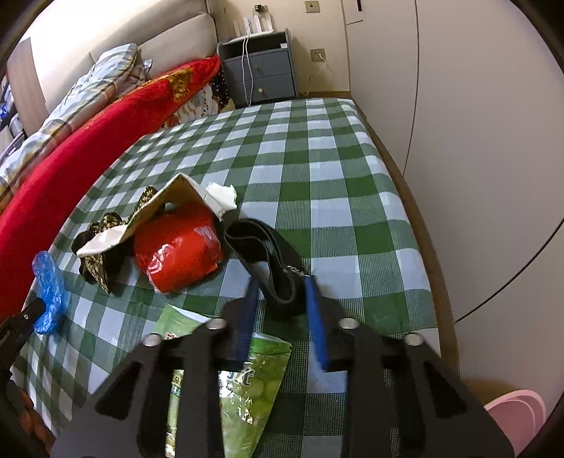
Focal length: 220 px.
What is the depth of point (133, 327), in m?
0.128
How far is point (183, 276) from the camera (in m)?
0.138
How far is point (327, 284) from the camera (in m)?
0.132
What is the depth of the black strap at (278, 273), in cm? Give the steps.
Physical span ≈ 7.2 cm
Edges: (242, 219), (304, 312)
Span in the image = √((304 - 242)² + (312 - 219)²) = 112 px
Depth = focal length × physical span / span in the image = 220 × 7.2 / 112 = 14.1 cm
